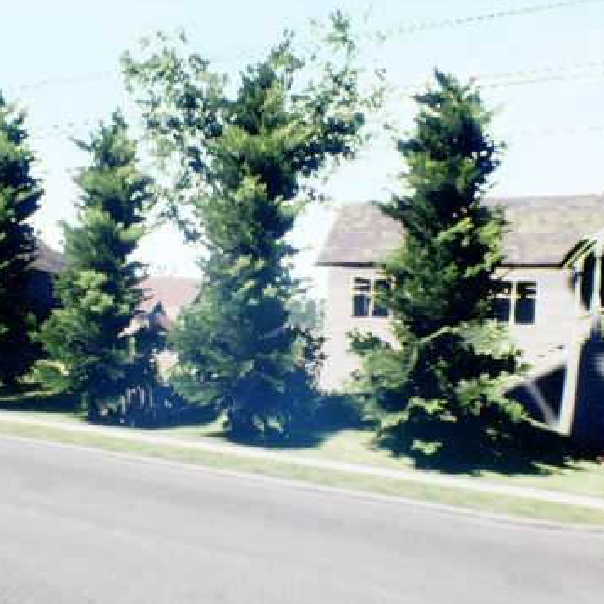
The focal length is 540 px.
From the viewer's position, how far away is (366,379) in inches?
606

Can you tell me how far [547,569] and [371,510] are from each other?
3089mm

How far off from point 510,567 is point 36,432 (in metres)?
12.2

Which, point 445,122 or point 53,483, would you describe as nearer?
point 53,483

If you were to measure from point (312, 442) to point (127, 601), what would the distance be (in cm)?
1112

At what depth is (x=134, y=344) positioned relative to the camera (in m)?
18.9

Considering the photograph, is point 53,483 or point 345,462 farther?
point 345,462

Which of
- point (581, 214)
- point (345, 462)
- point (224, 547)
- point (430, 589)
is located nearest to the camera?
point (430, 589)

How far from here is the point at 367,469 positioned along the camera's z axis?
1342cm

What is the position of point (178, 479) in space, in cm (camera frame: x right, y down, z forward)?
(-260, 373, 1079)

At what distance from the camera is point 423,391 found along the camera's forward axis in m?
14.4

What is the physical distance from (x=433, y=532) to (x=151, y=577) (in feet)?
16.5

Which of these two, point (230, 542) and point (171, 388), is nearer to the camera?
point (230, 542)

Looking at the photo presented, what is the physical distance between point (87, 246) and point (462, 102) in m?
12.6

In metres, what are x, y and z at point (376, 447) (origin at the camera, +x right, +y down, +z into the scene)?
(2.06, 4.26, 15.70)

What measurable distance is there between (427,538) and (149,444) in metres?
8.15

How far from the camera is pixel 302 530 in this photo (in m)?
8.27

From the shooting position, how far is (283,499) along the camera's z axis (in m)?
10.0

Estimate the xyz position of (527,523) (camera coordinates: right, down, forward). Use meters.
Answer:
(4.00, 4.06, 10.09)

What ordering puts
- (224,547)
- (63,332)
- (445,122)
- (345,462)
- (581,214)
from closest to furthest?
(224,547) → (345,462) → (445,122) → (63,332) → (581,214)

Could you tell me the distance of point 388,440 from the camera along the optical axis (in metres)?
16.1

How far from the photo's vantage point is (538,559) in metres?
8.18

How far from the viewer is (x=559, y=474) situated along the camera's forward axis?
14.8m
